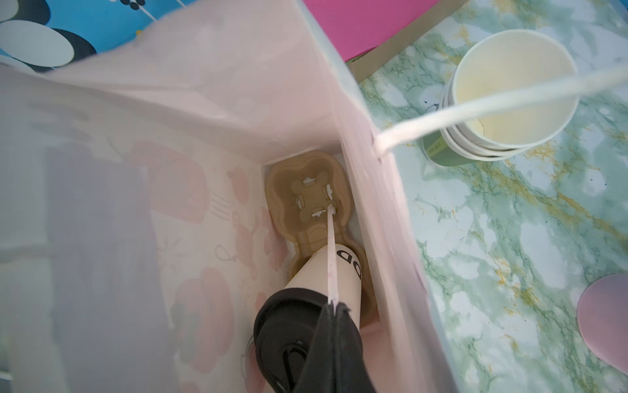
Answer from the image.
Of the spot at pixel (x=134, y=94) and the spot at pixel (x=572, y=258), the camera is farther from the spot at pixel (x=572, y=258).
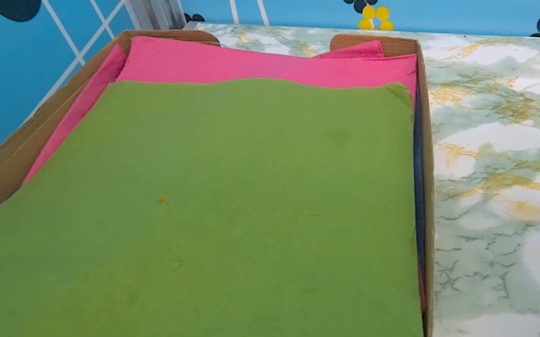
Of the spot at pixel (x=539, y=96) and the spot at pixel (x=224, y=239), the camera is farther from the spot at pixel (x=539, y=96).
